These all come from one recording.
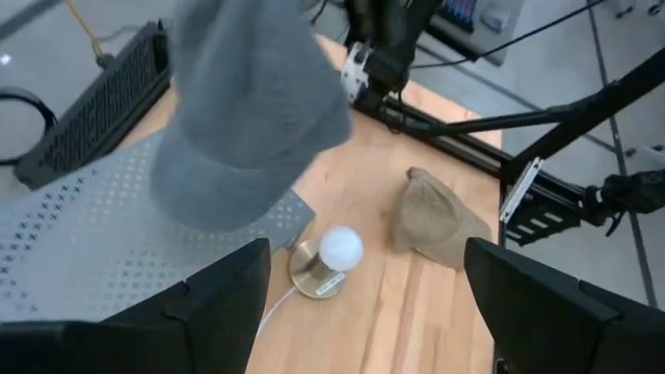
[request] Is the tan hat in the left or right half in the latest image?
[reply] right
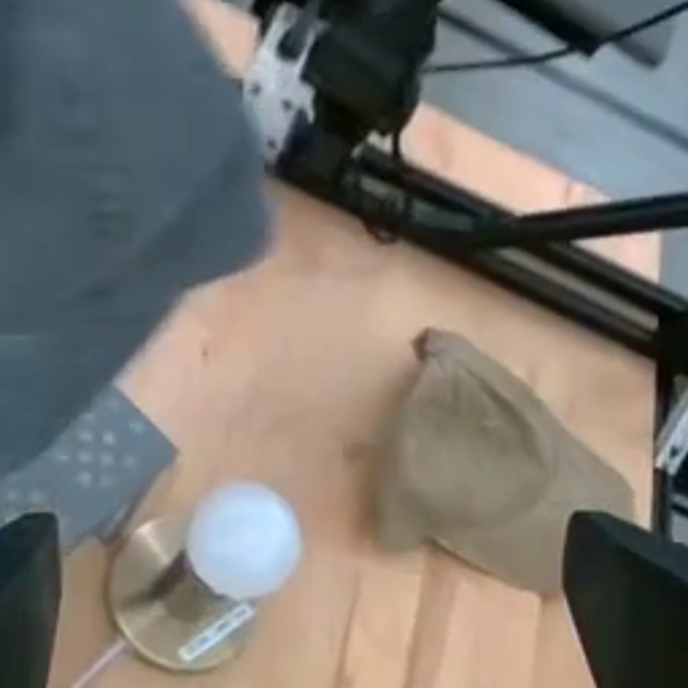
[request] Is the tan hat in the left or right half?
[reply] right
